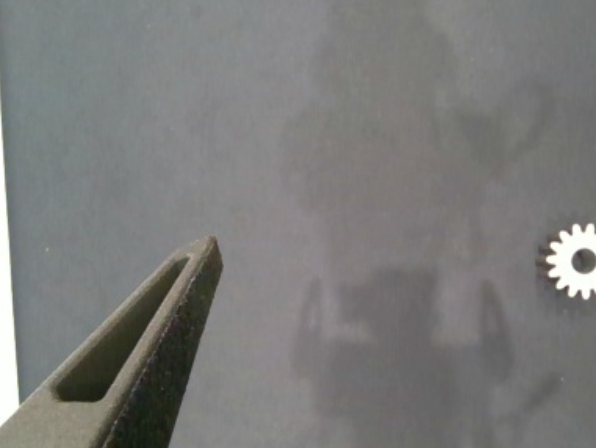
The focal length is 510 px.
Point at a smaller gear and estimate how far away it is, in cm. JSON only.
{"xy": [582, 260], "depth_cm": 30.1}
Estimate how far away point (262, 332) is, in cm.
32.4
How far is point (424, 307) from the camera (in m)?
0.32
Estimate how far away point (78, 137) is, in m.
0.33
